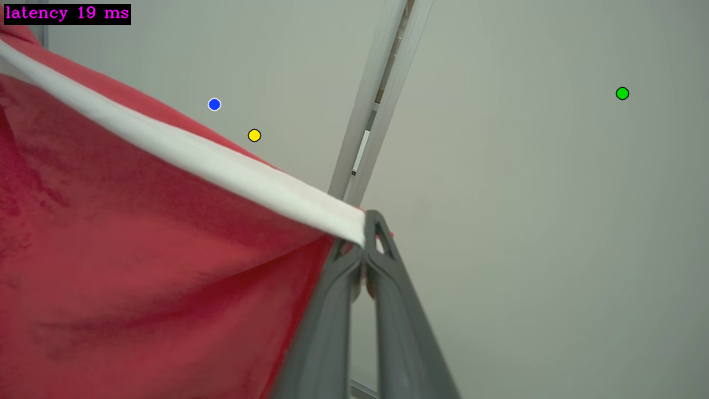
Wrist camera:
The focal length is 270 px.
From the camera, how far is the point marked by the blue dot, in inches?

25.2

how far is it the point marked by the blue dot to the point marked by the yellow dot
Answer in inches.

4.9

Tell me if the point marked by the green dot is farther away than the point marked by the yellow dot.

No

